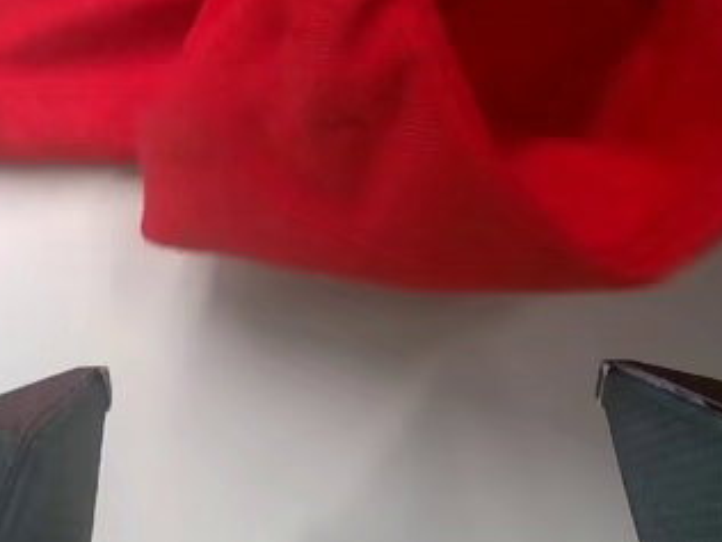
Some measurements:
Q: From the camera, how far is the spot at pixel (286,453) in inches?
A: 6.1
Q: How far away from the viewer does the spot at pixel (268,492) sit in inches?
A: 6.0
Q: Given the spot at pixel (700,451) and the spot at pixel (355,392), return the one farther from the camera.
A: spot at pixel (355,392)
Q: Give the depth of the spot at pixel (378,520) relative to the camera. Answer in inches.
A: 5.7
